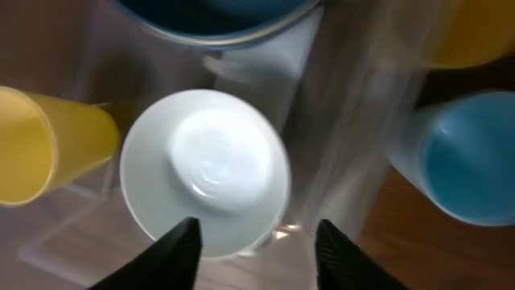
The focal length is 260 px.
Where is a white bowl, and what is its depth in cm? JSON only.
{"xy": [204, 166], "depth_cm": 23.3}
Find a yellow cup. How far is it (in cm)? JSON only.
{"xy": [58, 132], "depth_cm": 17.0}
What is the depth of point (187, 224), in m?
0.09
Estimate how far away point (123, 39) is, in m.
0.25
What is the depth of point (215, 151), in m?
0.23
